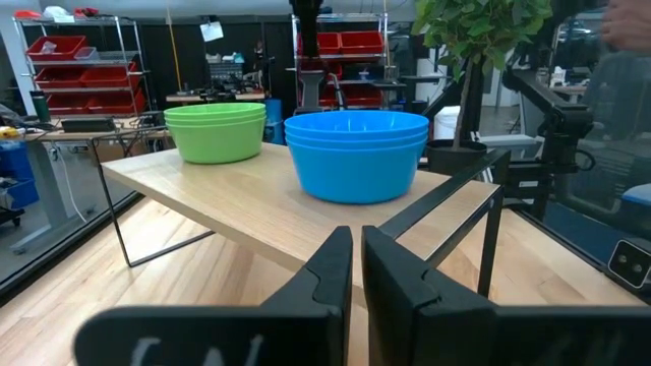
Query: Tool tip moves 7 inches along its heading. Still short of the green bowl @ (218, 143) afterwards? Answer yes or no.
Result: yes
Query: Check the distance from my fingertips to the blue bowl @ (364, 177).
Result: 5 inches
Query: How far apart sideways are the gripper tips and the green bowl @ (218, 143), and in what direction?
Result: left by 5 inches
